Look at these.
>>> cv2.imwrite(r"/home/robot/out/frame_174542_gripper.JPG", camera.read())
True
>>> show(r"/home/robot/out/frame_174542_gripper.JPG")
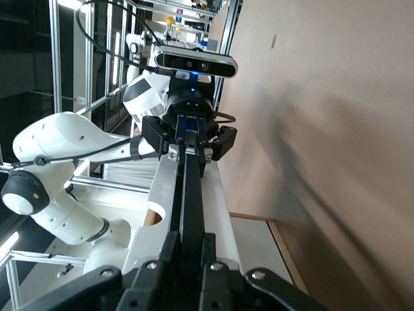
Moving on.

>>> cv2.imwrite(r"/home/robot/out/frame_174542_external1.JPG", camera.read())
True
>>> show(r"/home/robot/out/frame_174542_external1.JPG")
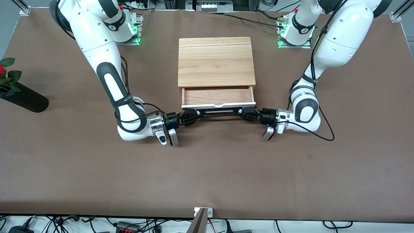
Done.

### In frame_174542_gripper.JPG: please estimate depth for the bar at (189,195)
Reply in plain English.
Seen from the camera, the bar at (189,195) lies at a depth of 18.1 cm.

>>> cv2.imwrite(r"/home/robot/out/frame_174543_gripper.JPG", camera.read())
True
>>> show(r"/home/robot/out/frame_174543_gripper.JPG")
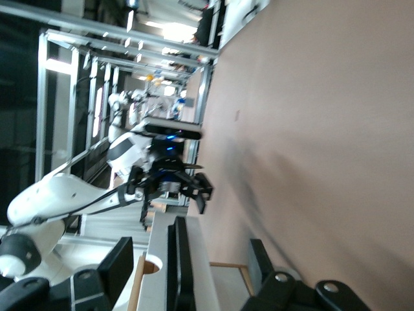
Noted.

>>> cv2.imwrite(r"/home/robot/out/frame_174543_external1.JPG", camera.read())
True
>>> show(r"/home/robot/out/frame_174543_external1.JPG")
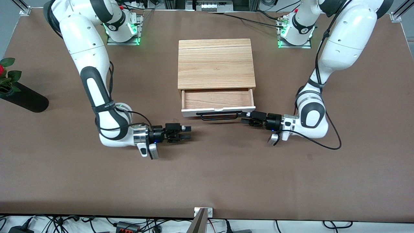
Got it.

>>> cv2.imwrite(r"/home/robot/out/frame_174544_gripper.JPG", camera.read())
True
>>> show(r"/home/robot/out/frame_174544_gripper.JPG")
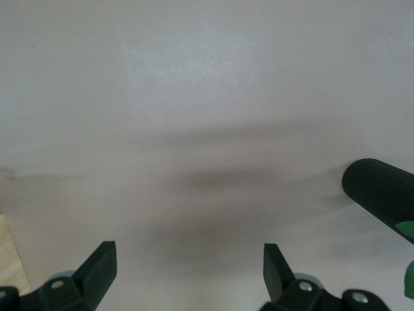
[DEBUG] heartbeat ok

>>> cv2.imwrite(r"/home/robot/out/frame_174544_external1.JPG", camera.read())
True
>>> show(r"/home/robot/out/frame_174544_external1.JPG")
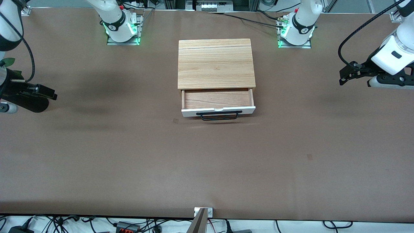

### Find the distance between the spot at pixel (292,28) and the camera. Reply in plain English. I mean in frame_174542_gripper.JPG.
The z-distance from the camera to the spot at pixel (292,28) is 47.4 cm.

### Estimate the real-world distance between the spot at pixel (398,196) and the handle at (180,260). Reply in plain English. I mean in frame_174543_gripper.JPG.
The distance of the spot at pixel (398,196) from the handle at (180,260) is about 17.1 cm.

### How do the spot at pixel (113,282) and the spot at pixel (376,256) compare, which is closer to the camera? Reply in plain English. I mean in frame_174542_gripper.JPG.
Between the spot at pixel (113,282) and the spot at pixel (376,256), the one more in the foreground is the spot at pixel (113,282).

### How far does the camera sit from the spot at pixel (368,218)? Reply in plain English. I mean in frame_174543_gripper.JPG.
The range from the camera to the spot at pixel (368,218) is 21.3 cm.

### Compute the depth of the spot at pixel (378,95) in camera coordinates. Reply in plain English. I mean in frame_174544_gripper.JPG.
Seen from the camera, the spot at pixel (378,95) lies at a depth of 47.8 cm.

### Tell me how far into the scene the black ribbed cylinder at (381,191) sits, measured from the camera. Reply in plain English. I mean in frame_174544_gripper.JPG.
The black ribbed cylinder at (381,191) lies at roughly 40.6 cm from the camera.

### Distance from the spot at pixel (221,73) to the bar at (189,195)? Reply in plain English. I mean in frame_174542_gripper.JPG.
Going straight from the bar at (189,195) to the spot at pixel (221,73) covers 19.1 cm.

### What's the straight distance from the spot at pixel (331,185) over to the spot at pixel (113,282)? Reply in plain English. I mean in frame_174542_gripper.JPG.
Taking depth into account, the spot at pixel (331,185) and the spot at pixel (113,282) are 24.5 cm apart.

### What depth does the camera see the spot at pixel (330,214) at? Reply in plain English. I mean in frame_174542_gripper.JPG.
Along the camera's viewing axis, the spot at pixel (330,214) is 27.2 cm out.

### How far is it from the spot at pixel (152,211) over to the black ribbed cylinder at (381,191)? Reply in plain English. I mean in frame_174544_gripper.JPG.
Taking depth into account, the spot at pixel (152,211) and the black ribbed cylinder at (381,191) are 42.4 cm apart.

